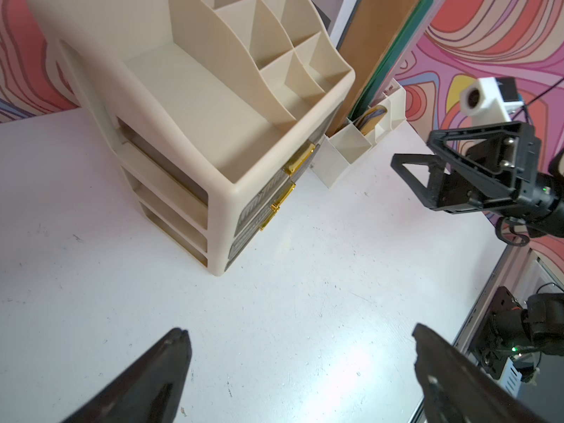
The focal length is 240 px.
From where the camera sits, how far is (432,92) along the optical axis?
663mm

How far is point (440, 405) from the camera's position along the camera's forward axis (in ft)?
0.25

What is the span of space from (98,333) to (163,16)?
0.34 m

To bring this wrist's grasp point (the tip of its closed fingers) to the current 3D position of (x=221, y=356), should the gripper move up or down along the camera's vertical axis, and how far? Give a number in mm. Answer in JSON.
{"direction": "down", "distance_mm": 140}

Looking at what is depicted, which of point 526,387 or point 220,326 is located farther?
point 526,387

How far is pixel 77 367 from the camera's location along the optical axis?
0.30 m

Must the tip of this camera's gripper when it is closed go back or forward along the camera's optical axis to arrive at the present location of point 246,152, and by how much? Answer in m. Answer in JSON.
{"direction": "forward", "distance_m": 0.102}

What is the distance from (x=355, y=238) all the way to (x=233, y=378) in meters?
0.31

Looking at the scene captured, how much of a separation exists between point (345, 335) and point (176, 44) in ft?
1.41

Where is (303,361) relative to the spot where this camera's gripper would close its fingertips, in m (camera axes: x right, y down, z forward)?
(0.027, 0.165, 0.268)

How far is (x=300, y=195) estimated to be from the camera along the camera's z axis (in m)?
0.48

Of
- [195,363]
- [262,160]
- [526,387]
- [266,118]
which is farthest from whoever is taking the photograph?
[526,387]

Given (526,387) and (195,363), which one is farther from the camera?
(526,387)

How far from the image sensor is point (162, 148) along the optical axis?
173 mm

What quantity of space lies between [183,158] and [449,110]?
77.3cm

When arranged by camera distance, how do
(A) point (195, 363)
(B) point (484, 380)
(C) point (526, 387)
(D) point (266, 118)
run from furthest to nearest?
1. (C) point (526, 387)
2. (A) point (195, 363)
3. (D) point (266, 118)
4. (B) point (484, 380)

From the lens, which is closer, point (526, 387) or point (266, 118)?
point (266, 118)

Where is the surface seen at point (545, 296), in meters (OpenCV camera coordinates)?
(0.477, 0.144, 0.395)

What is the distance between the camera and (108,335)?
1.042 ft

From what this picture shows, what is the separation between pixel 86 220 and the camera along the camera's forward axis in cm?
36.1

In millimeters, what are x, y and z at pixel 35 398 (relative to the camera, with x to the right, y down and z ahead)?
(-268, 191, 282)

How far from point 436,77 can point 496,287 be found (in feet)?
1.78

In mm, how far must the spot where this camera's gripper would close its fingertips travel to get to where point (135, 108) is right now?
157

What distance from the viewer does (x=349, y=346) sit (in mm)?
390

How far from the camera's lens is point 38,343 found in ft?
0.98

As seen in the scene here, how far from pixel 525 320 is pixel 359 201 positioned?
0.37 m

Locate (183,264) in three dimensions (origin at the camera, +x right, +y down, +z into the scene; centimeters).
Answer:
(-14.8, 7.5, 37.2)
